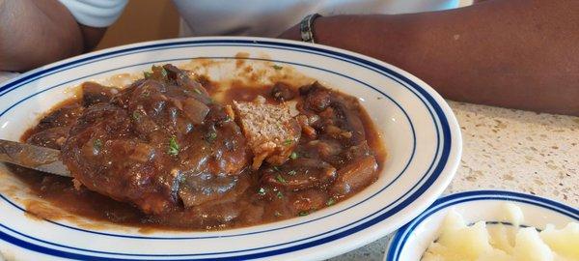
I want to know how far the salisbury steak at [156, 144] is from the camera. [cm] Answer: 52.6
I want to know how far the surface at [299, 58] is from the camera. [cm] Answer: 69.8
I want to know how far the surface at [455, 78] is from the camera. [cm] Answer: 69.4
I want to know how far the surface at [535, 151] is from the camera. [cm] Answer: 62.5
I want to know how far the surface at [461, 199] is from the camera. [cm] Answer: 49.1
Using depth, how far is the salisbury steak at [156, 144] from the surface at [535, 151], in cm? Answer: 28.6
